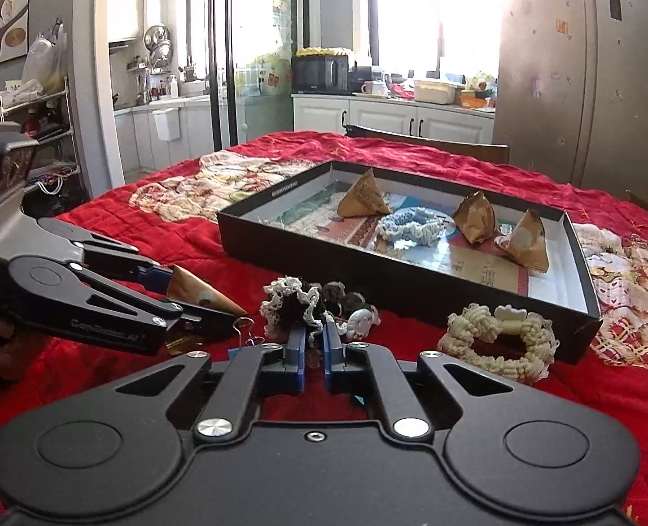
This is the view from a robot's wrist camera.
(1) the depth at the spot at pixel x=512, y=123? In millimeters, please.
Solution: Approx. 1162 mm
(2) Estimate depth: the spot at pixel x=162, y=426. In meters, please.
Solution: Approx. 0.052 m
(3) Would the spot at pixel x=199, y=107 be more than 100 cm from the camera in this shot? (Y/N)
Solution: Y
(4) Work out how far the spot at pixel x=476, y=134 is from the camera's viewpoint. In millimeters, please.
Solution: Approx. 1574 mm
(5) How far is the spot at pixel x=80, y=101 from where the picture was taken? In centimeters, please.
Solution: Approx. 103.1 cm
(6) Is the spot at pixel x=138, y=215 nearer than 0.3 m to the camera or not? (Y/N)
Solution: N
